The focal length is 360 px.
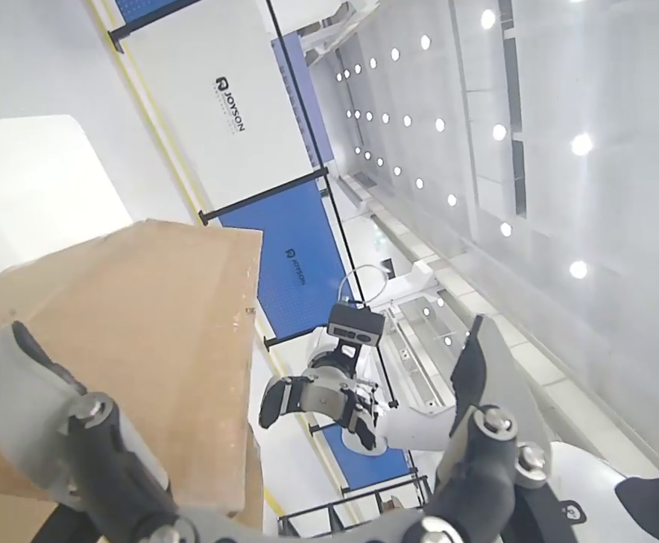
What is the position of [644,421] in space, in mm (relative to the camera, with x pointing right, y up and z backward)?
(3803, -1783, -4180)

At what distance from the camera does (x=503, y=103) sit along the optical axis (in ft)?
16.114

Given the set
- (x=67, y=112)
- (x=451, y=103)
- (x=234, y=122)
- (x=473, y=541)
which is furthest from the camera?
(x=451, y=103)

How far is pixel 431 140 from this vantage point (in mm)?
6360

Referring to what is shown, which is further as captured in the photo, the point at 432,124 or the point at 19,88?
the point at 432,124

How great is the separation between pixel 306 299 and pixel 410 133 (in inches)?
180.00

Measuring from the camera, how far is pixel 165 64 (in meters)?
2.602

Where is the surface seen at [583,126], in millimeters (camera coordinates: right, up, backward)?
(2734, 1564, -4046)

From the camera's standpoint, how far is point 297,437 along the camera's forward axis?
3.571 meters

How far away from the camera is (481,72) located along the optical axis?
5.053 meters

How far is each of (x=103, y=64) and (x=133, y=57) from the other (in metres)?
0.394

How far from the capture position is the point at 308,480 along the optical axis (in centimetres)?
340.0

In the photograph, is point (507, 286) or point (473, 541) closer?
point (473, 541)

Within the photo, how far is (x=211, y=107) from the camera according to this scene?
9.007ft

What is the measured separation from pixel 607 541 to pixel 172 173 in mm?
3181

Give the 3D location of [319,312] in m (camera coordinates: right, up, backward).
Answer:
(-0.103, -0.418, -3.619)

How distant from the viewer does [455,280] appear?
6.576 m

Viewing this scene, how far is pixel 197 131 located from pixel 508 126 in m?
4.125

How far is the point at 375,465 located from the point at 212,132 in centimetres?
375.8

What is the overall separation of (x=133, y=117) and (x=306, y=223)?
154.4 cm

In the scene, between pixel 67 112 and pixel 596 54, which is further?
pixel 596 54

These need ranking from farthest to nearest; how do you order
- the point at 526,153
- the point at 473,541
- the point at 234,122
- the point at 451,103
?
the point at 451,103, the point at 526,153, the point at 234,122, the point at 473,541

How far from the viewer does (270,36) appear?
265.5 centimetres
